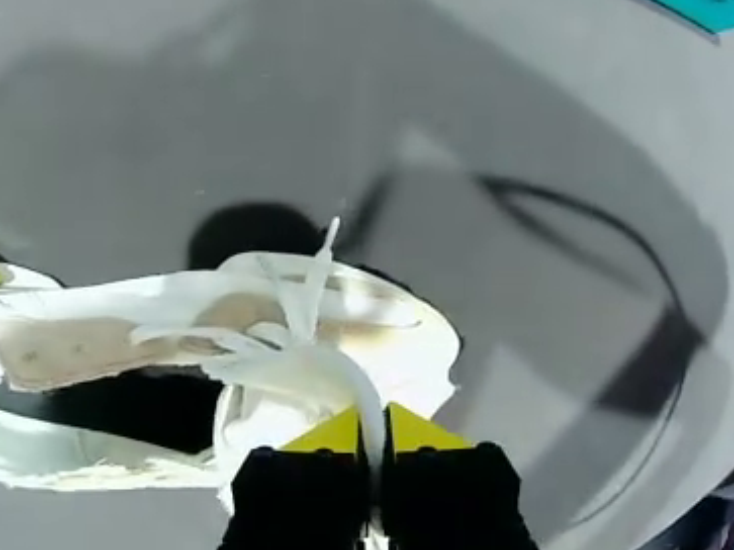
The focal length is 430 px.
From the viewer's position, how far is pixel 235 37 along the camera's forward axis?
19.6cm

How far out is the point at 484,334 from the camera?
25.7cm

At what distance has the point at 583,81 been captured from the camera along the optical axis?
0.854 feet

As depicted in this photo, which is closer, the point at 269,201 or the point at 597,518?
the point at 269,201

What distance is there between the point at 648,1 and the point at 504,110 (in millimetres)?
236

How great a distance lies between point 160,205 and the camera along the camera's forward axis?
0.198m

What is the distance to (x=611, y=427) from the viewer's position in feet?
1.013

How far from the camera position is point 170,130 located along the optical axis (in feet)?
0.637

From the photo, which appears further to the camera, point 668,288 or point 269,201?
point 668,288

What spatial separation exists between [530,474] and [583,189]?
215mm

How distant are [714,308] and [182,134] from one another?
497 mm

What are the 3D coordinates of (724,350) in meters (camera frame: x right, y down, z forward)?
(0.413, 0.094, 0.363)

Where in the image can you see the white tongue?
[328,342]

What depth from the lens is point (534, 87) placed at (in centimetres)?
24.9

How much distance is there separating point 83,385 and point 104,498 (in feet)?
0.257

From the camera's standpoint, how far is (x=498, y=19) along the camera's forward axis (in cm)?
23.6

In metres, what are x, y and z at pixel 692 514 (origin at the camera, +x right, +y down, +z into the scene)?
(2.052, 1.562, 1.813)

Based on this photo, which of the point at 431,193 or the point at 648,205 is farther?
the point at 648,205
